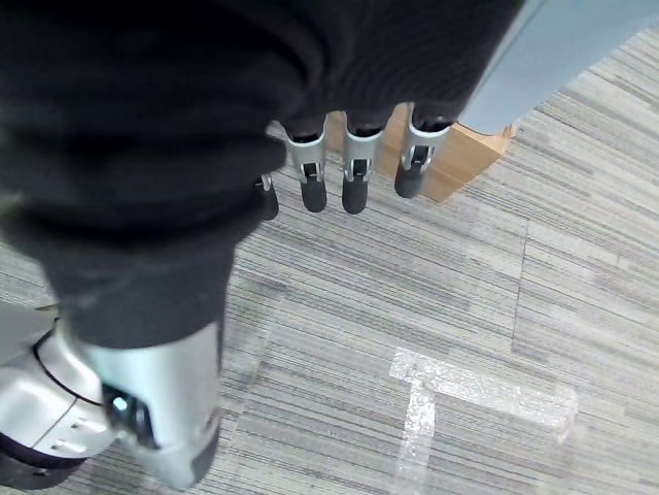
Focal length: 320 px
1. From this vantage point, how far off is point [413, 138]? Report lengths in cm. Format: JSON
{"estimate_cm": 13.9}
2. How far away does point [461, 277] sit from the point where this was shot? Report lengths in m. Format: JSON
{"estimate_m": 0.634}
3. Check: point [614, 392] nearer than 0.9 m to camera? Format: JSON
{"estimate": true}
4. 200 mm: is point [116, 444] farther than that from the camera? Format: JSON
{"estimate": true}
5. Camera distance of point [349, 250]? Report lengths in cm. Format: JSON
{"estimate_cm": 61.2}
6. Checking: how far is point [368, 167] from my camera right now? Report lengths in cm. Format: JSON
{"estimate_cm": 17.3}
